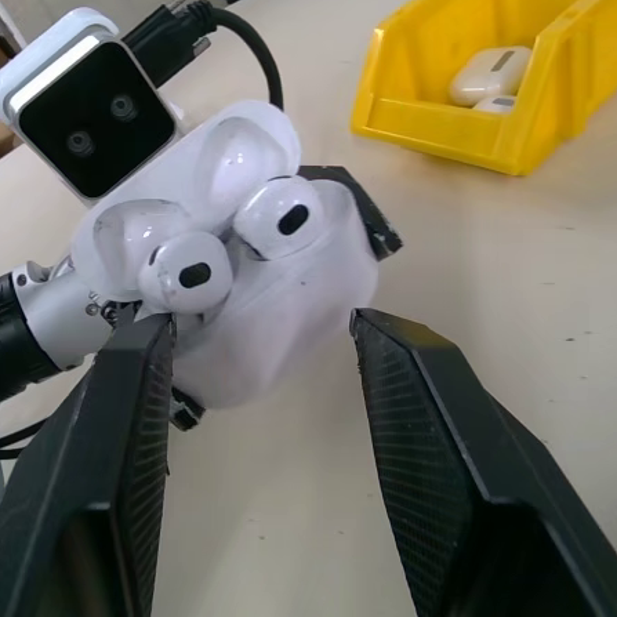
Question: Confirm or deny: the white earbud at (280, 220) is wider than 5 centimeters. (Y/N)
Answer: N

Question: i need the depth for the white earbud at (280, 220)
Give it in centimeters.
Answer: Its depth is about 12.2 centimeters.

